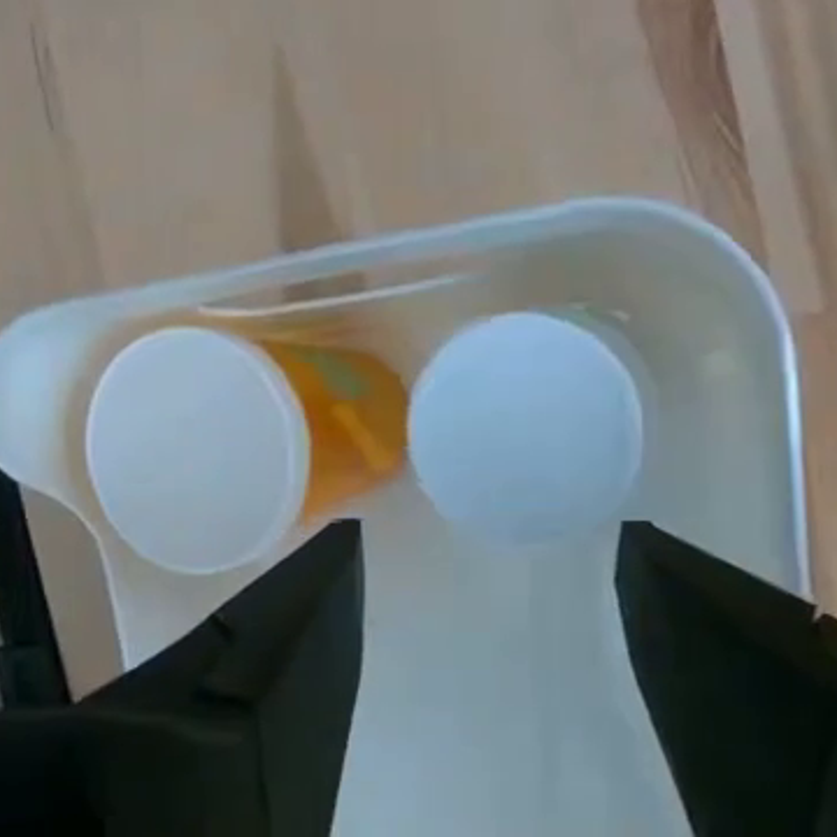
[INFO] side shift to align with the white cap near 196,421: Left: 2.0 in
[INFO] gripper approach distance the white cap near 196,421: 1.2 in
